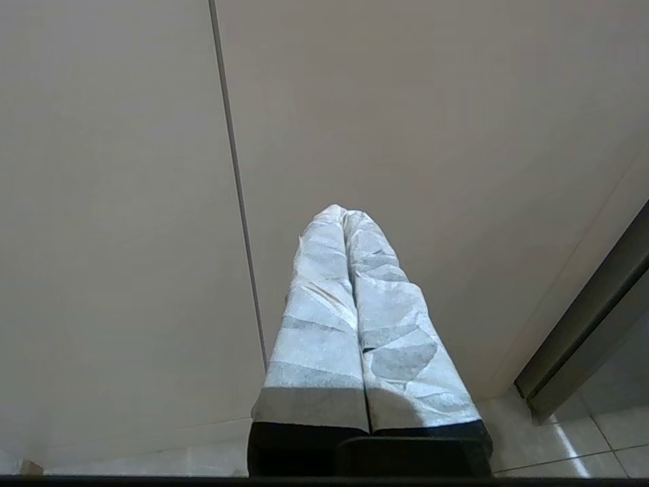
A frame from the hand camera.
The camera sees the beige cabinet door at (48, 202) at a depth of 18.8 in.
The scene depth at the surface at (410, 24) is 15.7 in.
Weighing the surface at (155, 315) against the surface at (339, 147) for camera distance, the nearer is the surface at (339, 147).
From the viewpoint of this photo, the surface at (418, 191) is 21.3 in away.
Looking through the camera, the surface at (636, 224) is about 24.9 in away.
The camera is separated from the surface at (98, 437) by 36.2 in.
Seen from the camera, the surface at (579, 222) lies at a depth of 24.6 in.
